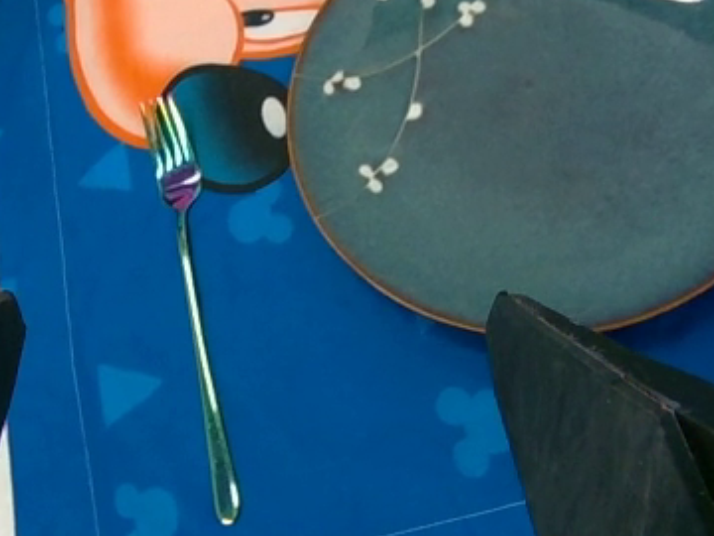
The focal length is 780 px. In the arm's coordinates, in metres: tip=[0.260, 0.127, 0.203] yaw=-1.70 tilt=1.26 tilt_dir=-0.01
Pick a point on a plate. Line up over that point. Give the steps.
Plate: at (554, 102)
Spot straight below the gripper: (425, 419)
Gap right in the picture ≈ 0.068 m
Gap up in the picture ≈ 0.131 m
Picture right, in the arm's axes = (cos(yaw), sin(yaw)) = (cos(-1.70), sin(-1.70)) = (-0.129, -0.992)
Picture up, in the arm's axes = (-sin(yaw), cos(yaw)) = (0.992, -0.129)
Move = gap right × picture right + gap up × picture up = 0.068 × (-0.129, -0.992) + 0.131 × (0.992, -0.129) = (0.121, -0.084) m
New position = tip + move = (0.260, 0.127) + (0.121, -0.084) = (0.381, 0.043) m
Length of the move = √(0.121² + (-0.084)²) = 0.147 m
Lined up before the move (within 0.02 m)? 0.147 ≥ 0.02, so no
